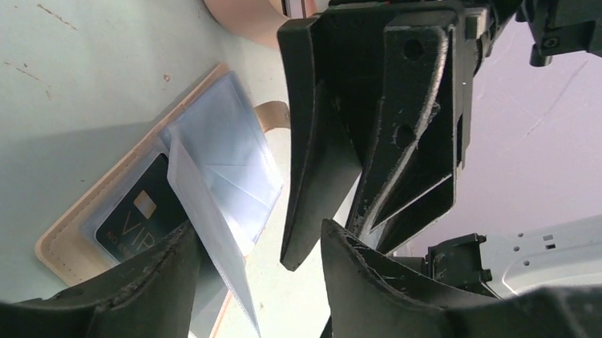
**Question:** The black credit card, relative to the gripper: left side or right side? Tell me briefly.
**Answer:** Easy: left.

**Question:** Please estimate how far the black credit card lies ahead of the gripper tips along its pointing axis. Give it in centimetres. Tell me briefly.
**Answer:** Looks like 0.7 cm.

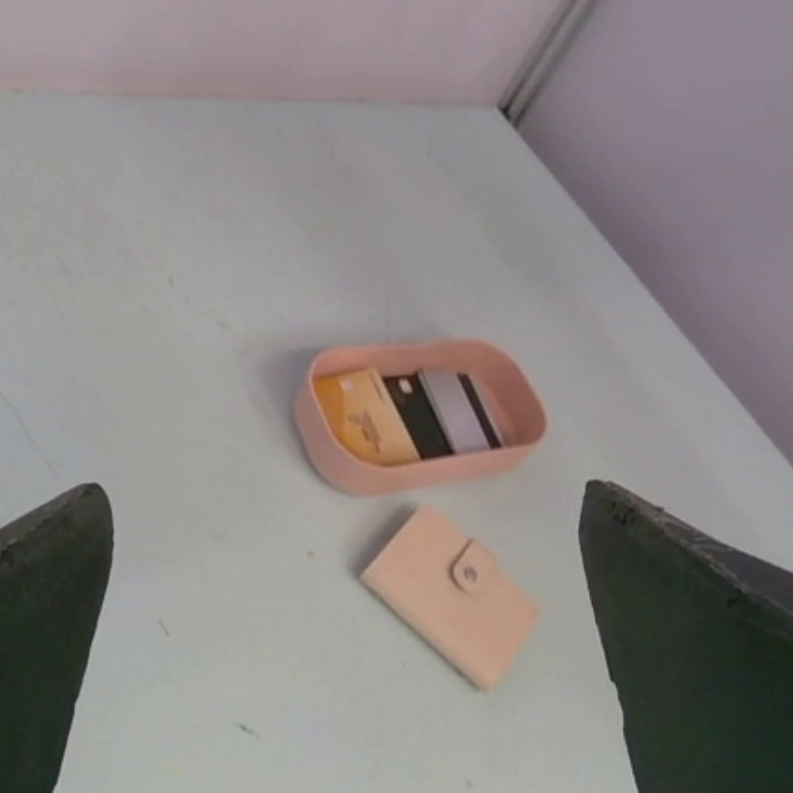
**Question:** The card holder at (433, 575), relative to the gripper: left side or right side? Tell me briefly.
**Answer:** Easy: right.

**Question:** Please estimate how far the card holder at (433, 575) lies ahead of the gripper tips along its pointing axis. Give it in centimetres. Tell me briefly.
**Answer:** Looks like 15.8 cm.

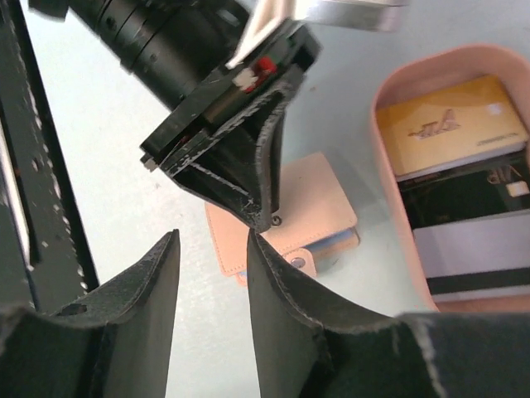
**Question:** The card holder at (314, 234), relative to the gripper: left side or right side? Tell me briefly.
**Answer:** Easy: right.

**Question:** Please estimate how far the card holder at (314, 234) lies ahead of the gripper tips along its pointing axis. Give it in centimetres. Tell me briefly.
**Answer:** Looks like 6.2 cm.

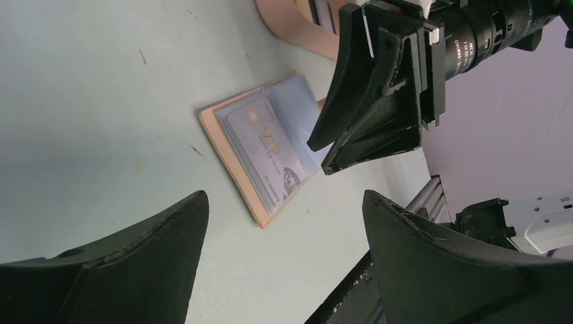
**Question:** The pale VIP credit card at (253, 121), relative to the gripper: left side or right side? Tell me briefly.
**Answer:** Easy: left.

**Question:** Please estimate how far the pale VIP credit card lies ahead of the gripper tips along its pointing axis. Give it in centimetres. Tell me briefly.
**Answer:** Looks like 10.3 cm.

